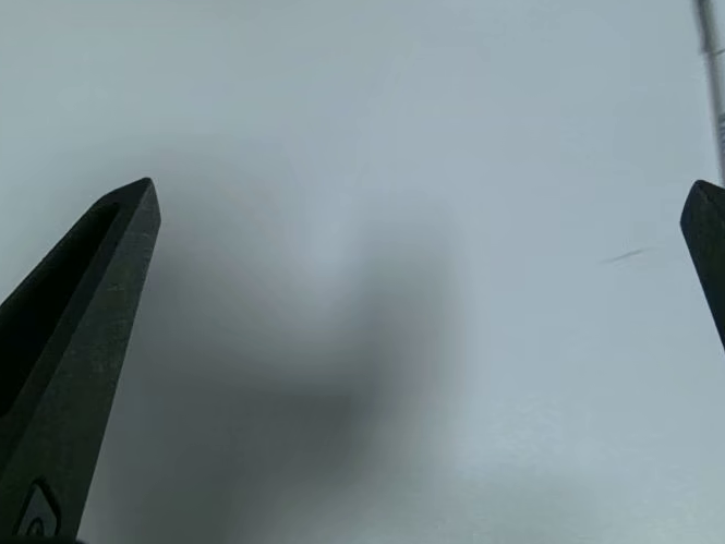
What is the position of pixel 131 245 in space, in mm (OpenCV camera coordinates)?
(-38, -4, 115)

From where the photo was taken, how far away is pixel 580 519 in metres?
0.250

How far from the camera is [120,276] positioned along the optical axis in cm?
11.0

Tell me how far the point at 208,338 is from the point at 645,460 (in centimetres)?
16.4

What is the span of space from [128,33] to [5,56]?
50 mm

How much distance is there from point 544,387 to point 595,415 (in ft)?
0.069

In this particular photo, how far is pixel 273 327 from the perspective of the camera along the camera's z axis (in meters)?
0.261

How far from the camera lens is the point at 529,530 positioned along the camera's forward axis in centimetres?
24.7

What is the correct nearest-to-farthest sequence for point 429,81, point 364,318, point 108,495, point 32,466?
point 32,466 → point 108,495 → point 364,318 → point 429,81

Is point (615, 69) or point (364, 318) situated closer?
point (364, 318)

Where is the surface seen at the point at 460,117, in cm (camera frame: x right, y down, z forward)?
(4.2, -6.6, 30.2)

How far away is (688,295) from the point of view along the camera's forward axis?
11.20 inches

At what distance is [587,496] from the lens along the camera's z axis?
0.830 feet

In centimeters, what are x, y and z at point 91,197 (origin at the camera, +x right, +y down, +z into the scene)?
(-10.4, -2.9, 27.0)

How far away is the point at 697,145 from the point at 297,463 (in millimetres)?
218

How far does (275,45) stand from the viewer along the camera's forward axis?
0.304 meters

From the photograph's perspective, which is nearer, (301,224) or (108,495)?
(108,495)

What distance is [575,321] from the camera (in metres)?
0.275

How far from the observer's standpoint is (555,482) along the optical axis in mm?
254

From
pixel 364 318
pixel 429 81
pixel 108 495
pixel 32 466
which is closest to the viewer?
pixel 32 466

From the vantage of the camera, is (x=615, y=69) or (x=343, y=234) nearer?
(x=343, y=234)

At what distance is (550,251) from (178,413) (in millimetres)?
154

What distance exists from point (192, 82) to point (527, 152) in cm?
14.4
